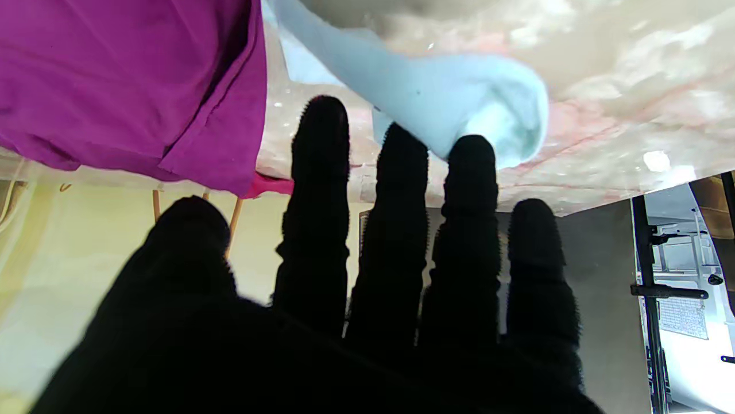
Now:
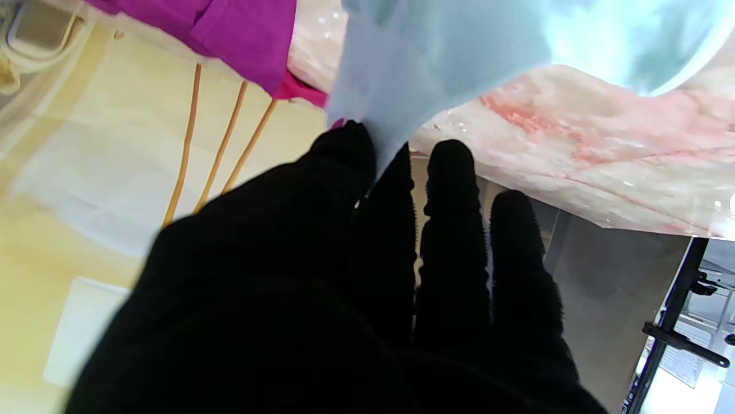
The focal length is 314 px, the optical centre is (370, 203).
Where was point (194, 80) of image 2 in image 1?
[153, 206]
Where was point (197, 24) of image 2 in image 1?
[166, 157]
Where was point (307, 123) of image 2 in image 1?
[273, 212]
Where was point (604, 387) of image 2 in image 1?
[626, 359]
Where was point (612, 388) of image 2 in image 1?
[632, 358]
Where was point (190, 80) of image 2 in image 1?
[150, 207]
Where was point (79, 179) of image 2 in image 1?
[48, 345]
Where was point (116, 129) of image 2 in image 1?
[80, 279]
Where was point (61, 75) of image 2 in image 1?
[9, 243]
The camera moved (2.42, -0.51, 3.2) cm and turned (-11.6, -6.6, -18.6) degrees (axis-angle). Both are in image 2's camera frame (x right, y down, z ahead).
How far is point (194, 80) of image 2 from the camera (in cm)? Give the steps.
Same point in image 1: (153, 206)
Lens distortion: small
With the camera's turn undone = (153, 206) rotated by (11.6, 6.6, 18.6) degrees = (215, 82)
Shift in x = 215 − 194 = 21 px
Pixels from centre = 215 − 370 = -155 px
Depth = (focal length × move right − pixels from centre × move ahead) ÷ shift = (314 × 2.42 − (-155) × 3.2) ÷ 21 = (759.88 − (-496)) ÷ 21 = 1255.88 ÷ 21 = 59.8 cm
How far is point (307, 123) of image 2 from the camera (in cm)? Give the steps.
Same point in image 1: (273, 212)
Lens distortion: small
With the camera's turn undone = (273, 212) rotated by (11.6, 6.6, 18.6) degrees = (322, 124)
Shift in x = 322 − 307 = 15 px
Pixels from centre = 322 − 370 = -48 px
Depth = (focal length × move right − pixels from centre × move ahead) ÷ shift = (314 × 2.42 − (-48) × 3.2) ÷ 15 = (759.88 − (-153.6)) ÷ 15 = 913.48 ÷ 15 = 60.9 cm
